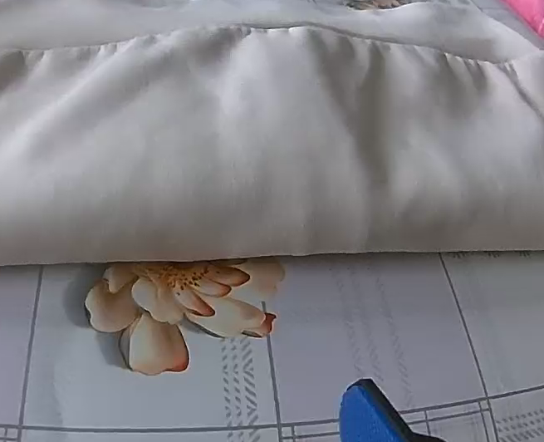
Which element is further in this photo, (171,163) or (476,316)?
(476,316)

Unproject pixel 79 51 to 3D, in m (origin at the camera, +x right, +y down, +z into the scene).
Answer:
(-0.109, -0.102, 0.274)

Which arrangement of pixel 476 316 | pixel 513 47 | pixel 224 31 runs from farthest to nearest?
pixel 513 47 > pixel 224 31 > pixel 476 316

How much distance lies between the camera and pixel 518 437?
0.200 m

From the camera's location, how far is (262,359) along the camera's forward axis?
20.6cm

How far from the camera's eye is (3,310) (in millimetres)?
196

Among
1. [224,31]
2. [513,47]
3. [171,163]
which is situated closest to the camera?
[171,163]

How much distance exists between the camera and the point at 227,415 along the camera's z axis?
0.613ft

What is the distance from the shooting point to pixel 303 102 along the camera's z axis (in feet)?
0.779

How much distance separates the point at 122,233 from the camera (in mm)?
204

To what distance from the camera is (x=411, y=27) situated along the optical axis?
348mm

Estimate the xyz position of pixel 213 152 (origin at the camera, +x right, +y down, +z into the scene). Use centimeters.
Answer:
(-2.5, -2.9, 21.6)

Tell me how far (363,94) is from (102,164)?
0.462ft

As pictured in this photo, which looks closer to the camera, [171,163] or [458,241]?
[171,163]

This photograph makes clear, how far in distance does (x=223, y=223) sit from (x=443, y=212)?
0.342ft

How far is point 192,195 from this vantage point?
206mm

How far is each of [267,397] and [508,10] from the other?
53.0 centimetres

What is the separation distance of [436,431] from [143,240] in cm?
15.0

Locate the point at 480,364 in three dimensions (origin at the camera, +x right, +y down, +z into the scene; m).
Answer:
(0.102, 0.064, 0.222)

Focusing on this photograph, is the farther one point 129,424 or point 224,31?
point 224,31

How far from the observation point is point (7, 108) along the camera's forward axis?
247 mm

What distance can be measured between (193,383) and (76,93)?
15.3 cm

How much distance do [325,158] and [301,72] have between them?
2.15 inches
